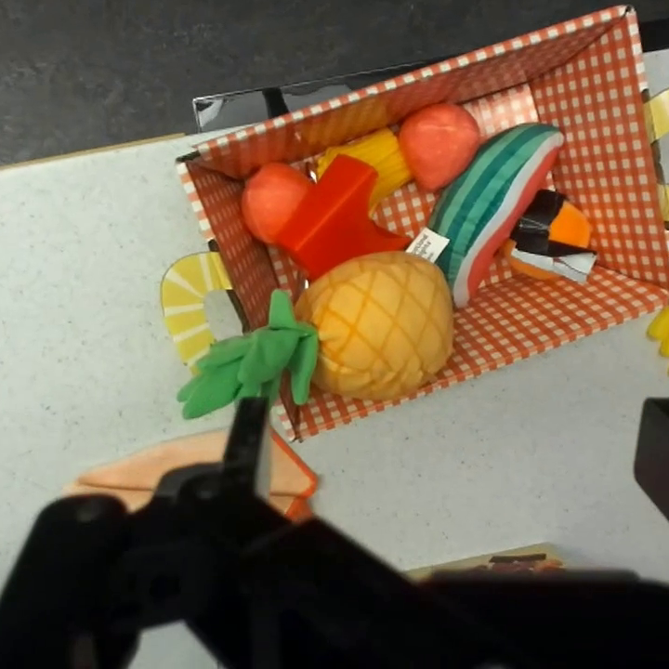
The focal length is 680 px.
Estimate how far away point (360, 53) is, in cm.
129.4
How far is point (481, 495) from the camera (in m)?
0.54
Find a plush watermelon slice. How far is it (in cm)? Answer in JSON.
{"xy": [494, 205], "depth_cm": 43.0}
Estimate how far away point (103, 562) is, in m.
0.10
